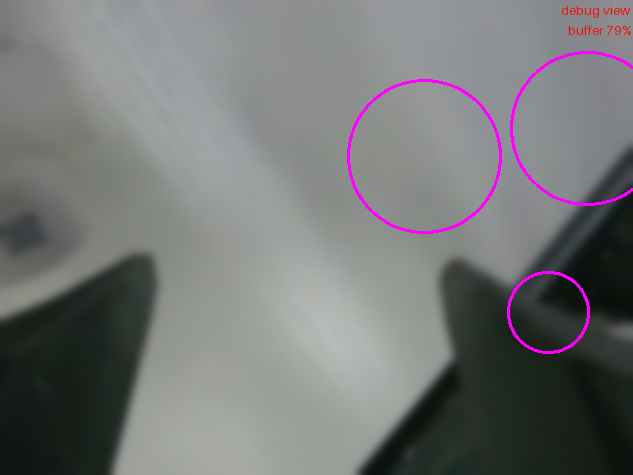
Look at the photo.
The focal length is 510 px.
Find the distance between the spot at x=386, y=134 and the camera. 10.2 inches
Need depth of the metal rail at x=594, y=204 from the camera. 16.9 inches
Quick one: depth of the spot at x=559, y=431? 3.4 inches
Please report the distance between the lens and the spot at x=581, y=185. 16.0 inches
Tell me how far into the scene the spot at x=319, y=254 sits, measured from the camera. 10.0 inches
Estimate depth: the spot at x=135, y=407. 8.5 inches
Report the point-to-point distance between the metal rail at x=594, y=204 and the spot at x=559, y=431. 15.6 inches
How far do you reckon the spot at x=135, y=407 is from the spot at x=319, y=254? 4.3 inches
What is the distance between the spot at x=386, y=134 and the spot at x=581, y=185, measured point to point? 8.9 inches
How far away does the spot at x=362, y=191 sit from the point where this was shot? 10.3 inches
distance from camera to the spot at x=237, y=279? 9.0 inches
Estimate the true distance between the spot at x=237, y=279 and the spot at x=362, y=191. 3.1 inches
